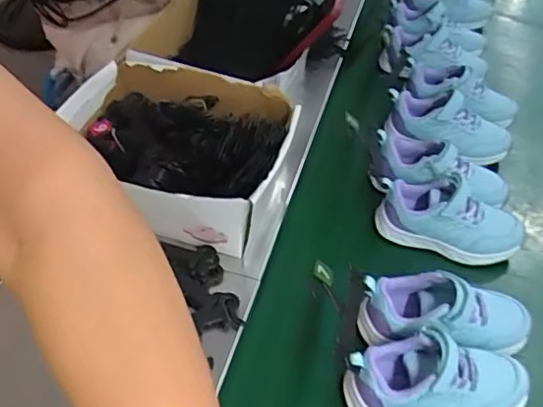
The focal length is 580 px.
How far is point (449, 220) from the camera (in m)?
0.618
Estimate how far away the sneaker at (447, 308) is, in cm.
56.1
